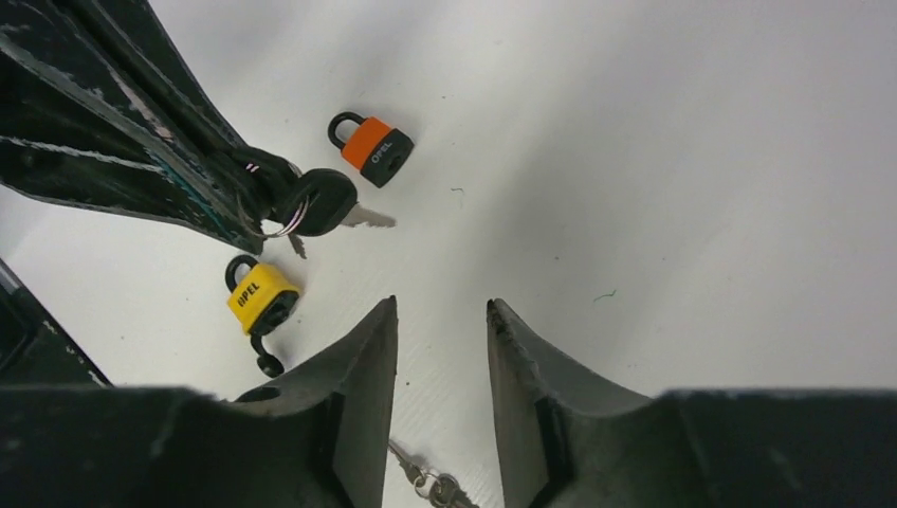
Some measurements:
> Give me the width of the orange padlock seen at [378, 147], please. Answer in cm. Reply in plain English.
The orange padlock seen at [378, 147] is approximately 4.1 centimetres in width.
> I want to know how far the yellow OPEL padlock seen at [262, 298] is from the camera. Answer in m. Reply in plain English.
The camera is separated from the yellow OPEL padlock seen at [262, 298] by 0.342 metres.
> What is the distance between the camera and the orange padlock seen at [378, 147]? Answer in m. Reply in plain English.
Along the camera's viewing axis, the orange padlock seen at [378, 147] is 0.352 metres out.
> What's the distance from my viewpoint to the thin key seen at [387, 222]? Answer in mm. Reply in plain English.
The thin key seen at [387, 222] appears at a camera distance of 365 millimetres.
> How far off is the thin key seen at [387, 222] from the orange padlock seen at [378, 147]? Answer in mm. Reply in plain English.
The segment joining the orange padlock seen at [378, 147] and the thin key seen at [387, 222] has a length of 59 millimetres.
